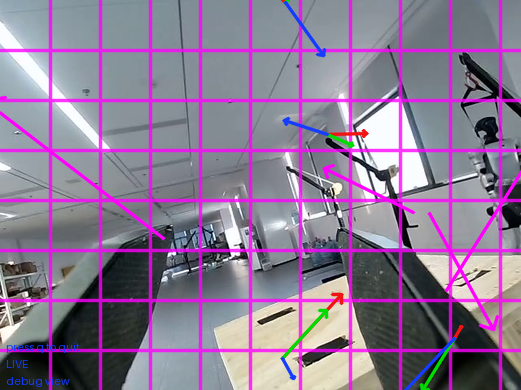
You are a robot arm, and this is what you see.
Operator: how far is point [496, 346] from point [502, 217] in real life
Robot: 204.4 centimeters.
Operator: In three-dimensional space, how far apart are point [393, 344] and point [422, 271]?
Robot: 2.0 centimeters.
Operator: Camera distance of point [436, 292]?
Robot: 5.6 centimeters.
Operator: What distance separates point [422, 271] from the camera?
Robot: 6.1 centimeters.
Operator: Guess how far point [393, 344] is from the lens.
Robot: 6.4 centimeters.
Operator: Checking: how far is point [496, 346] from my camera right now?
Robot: 4.5 centimeters.
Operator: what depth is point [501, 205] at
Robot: 149.1 centimeters.
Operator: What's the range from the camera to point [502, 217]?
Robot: 150.1 centimeters.
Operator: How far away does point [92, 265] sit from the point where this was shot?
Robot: 6.2 centimeters.
